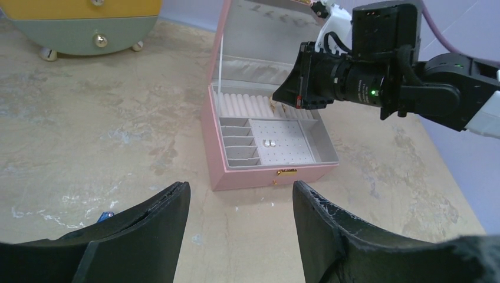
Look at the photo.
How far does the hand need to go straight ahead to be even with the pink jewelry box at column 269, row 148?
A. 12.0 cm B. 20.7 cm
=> B.
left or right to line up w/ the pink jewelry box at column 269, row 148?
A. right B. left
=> A.
